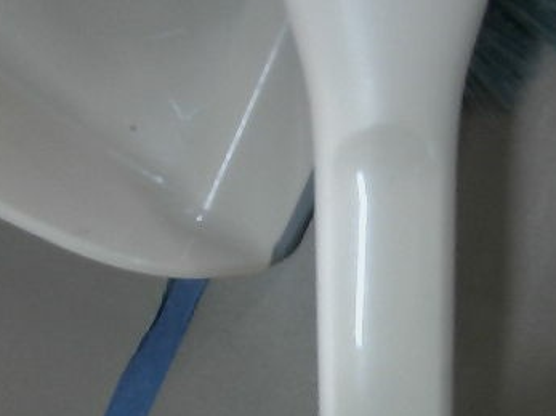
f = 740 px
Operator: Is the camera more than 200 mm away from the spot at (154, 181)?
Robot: no
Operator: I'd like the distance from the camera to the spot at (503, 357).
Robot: 156 mm
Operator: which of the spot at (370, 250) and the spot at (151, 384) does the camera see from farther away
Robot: the spot at (151, 384)
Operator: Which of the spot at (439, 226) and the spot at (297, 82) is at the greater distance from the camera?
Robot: the spot at (297, 82)
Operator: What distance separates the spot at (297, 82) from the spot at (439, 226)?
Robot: 51 mm
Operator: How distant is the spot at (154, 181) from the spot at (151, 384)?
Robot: 53 mm
